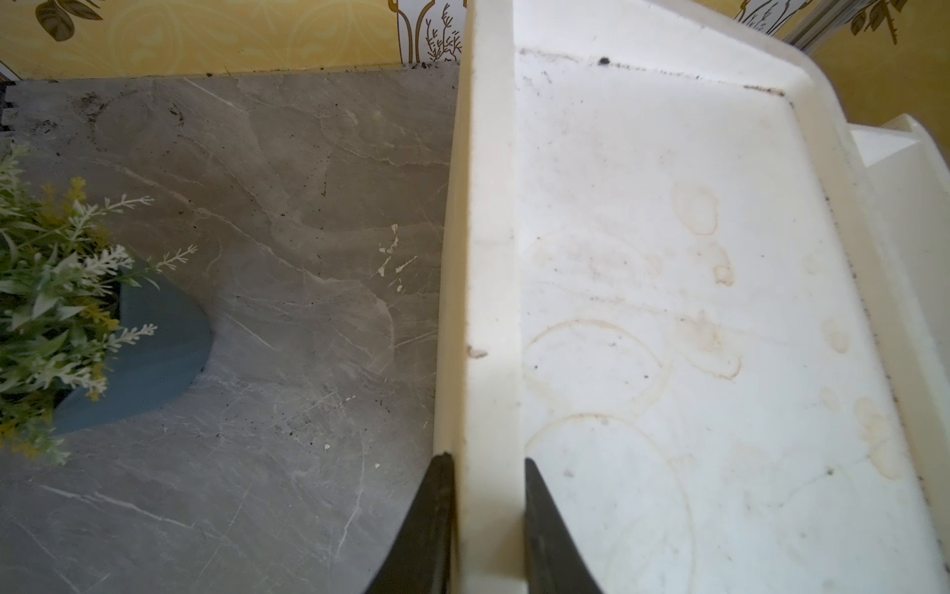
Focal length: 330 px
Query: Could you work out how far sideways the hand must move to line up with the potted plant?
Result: 216 mm to the left
